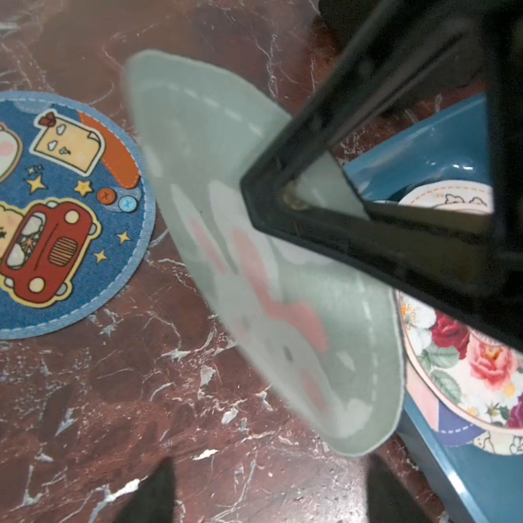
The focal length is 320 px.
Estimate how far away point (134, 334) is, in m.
0.231
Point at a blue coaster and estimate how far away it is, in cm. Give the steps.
Pixel: (7, 236)
Opposite edges: (11, 92), (11, 338)
Span in the image = 338 − 92 = 246 px
Actual span ≈ 18.2 cm
Depth = focal length × actual span / span in the image = 320 × 18.2 / 246 = 23.7 cm
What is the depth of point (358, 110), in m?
0.062
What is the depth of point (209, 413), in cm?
22.8
